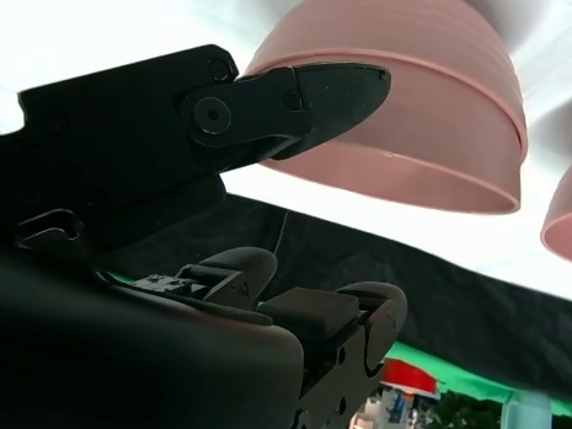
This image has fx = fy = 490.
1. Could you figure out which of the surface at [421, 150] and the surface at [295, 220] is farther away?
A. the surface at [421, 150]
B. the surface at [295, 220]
B
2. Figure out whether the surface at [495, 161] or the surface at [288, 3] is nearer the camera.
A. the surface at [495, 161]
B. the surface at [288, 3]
A
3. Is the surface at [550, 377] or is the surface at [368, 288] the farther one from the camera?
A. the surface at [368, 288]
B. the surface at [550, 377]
B
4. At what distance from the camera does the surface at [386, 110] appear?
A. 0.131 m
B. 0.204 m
A
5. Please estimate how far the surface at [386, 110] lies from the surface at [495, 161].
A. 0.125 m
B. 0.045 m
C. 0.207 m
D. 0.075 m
B
